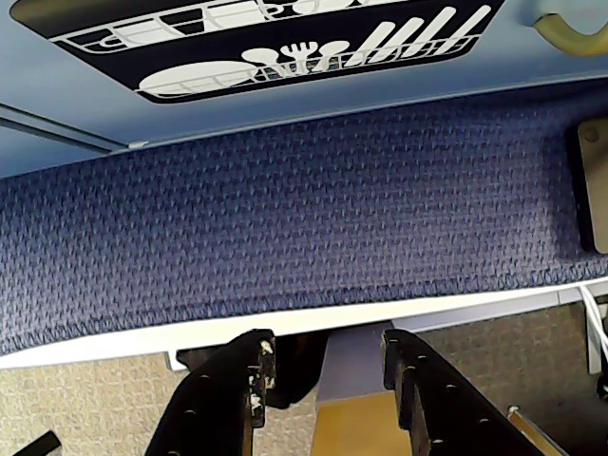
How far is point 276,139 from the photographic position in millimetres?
389

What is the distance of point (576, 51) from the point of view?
262mm

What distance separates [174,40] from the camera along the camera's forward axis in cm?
21.4
